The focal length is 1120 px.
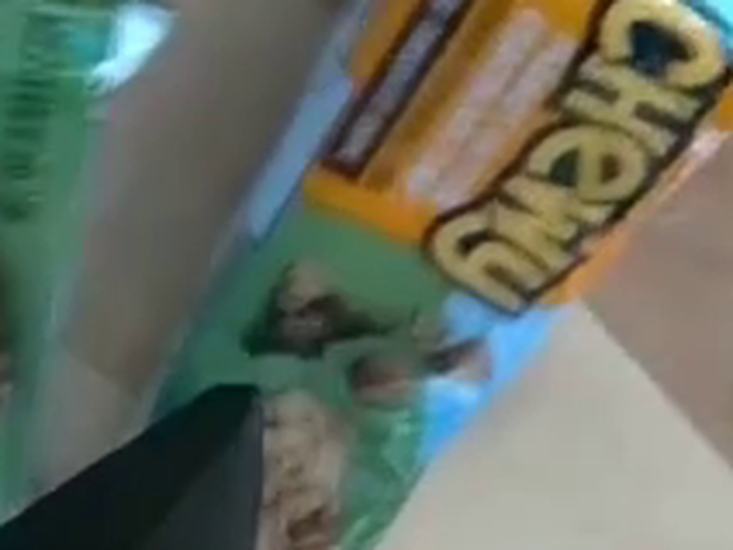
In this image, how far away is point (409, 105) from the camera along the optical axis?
9.7 centimetres

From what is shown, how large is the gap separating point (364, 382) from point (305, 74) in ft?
0.103

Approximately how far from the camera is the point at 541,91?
0.313 feet

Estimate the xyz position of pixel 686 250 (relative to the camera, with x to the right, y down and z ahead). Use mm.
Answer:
(36, -3, 127)

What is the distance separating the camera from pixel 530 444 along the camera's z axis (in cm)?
14.9

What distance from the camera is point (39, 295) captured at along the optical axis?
0.117 metres

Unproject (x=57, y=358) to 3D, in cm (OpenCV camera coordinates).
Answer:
(-3.8, 1.0, 13.9)

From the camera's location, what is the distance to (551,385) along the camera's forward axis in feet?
0.464

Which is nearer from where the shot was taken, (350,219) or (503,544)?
(350,219)

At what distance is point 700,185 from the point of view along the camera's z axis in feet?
0.398

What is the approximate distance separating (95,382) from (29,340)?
2.4 cm

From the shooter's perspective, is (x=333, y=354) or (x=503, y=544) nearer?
(x=333, y=354)

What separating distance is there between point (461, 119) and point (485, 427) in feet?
0.197

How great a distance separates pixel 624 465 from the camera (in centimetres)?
15.1

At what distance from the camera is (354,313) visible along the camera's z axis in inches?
4.32

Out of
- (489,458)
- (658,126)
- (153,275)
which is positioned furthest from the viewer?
(489,458)

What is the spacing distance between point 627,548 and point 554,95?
0.090 metres
